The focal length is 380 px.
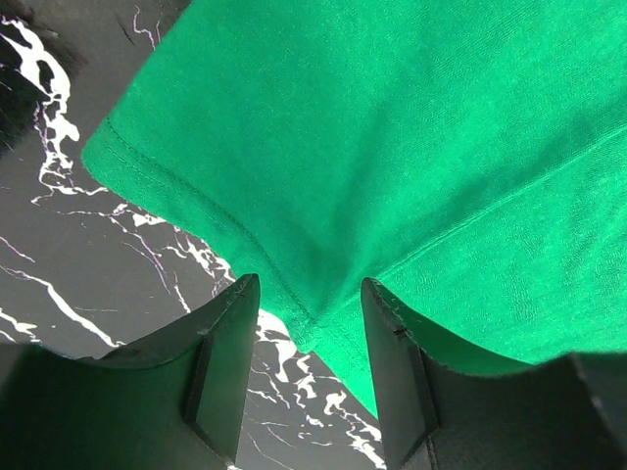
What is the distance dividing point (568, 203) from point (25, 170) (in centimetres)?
22.5

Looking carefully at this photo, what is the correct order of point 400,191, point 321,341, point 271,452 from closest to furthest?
1. point 400,191
2. point 321,341
3. point 271,452

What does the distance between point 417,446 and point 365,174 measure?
0.320ft

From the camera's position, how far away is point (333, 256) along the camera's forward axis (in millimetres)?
165

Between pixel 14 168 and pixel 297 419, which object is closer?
pixel 14 168

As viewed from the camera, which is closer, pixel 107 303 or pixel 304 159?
pixel 304 159

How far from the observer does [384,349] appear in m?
0.108

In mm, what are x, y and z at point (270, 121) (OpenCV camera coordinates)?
(-16, -42, 138)

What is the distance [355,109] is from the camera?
0.135m

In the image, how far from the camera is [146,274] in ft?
0.615

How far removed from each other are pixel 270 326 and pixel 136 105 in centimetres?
12.0

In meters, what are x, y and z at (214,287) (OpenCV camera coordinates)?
(-0.049, 0.024, 0.187)

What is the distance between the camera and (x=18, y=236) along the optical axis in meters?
0.183

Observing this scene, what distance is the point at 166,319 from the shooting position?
0.664 feet

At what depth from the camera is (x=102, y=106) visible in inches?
5.74

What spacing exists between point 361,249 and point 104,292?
0.135 meters

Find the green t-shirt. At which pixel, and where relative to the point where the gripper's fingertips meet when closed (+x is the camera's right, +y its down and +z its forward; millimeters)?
(392,148), offset (31, -53, -8)

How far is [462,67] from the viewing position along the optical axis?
125 millimetres
